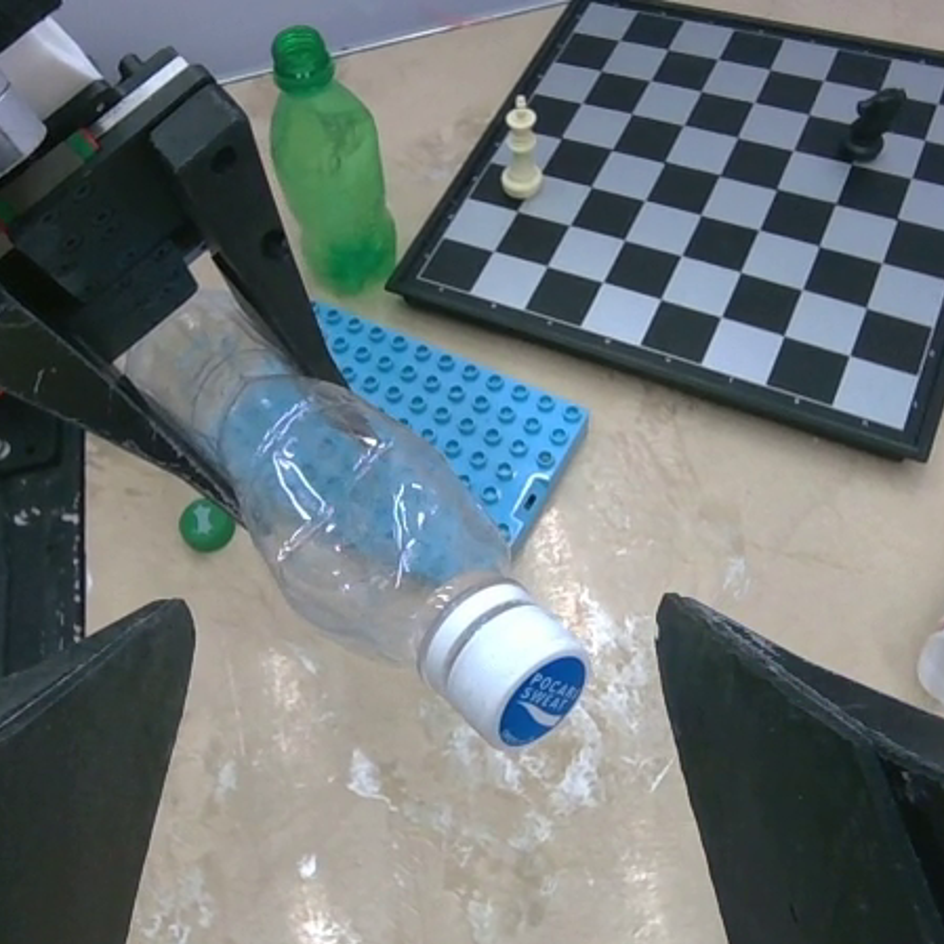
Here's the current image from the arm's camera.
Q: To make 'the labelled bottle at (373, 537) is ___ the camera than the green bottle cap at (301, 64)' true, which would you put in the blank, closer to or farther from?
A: closer to
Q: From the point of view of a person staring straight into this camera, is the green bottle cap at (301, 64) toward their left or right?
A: right
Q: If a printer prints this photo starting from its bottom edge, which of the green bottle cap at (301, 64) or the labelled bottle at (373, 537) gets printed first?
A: the labelled bottle
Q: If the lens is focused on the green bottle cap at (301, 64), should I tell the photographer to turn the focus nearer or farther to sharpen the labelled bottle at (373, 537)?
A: nearer
